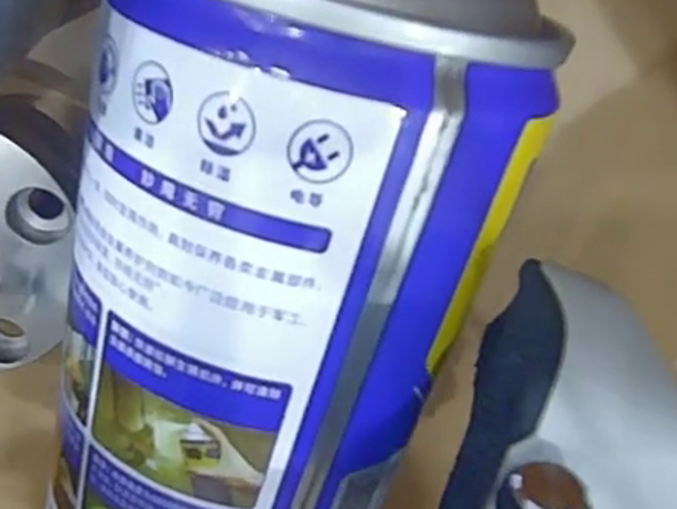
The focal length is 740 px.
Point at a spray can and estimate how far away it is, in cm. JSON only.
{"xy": [322, 74], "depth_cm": 7.0}
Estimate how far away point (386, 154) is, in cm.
7.6
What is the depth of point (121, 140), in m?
0.087
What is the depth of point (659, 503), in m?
0.079
